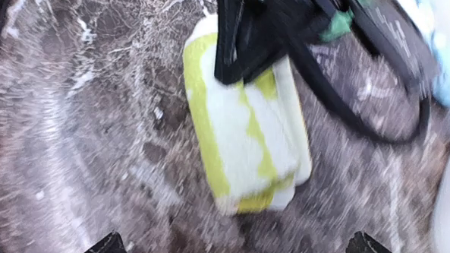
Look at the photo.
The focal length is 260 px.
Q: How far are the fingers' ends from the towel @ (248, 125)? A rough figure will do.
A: Distance from the claw tips to the towel @ (248, 125) is estimated at 8 centimeters.
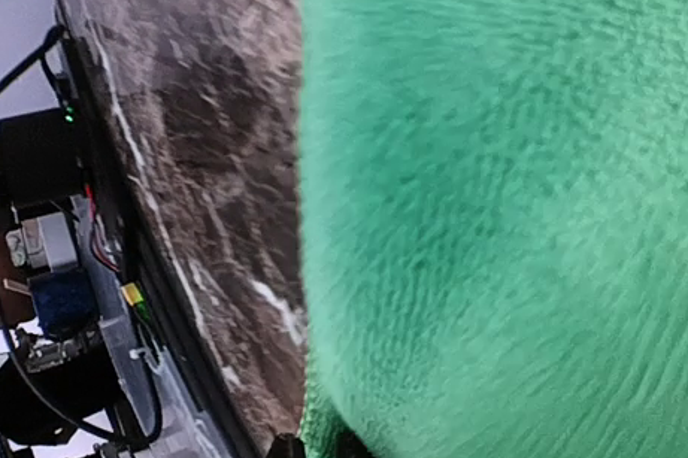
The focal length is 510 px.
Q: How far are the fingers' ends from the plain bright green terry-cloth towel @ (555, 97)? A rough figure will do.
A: Distance from the claw tips to the plain bright green terry-cloth towel @ (555, 97) is estimated at 8 centimeters.
